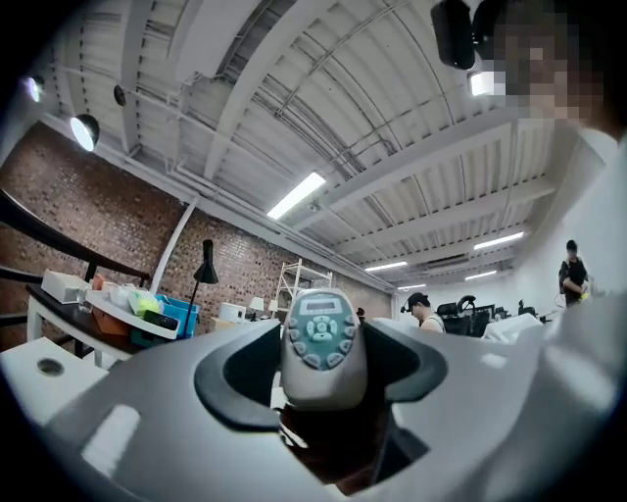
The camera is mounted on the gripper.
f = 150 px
> Depth to point 273,126, please. Use metres. Leave out the unit.
1.51
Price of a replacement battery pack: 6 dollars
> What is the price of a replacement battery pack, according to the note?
A replacement battery pack costs 6 dollars.
> At what distance from the camera does the remote at 320,337 appear? Use metres. Leave out the unit.
0.08
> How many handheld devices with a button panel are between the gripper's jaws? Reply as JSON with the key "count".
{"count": 1}
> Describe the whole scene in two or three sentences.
This is a fisheye view of a large indoor workspace with a white beamed ceiling, bright lights and a brick wall on the left. A gripper in the foreground holds a handheld device with buttons and a small screen. A few people can be seen on the right, and a table with assorted items stands on the left.
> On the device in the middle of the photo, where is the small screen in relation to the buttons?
The small screen is above the buttons.
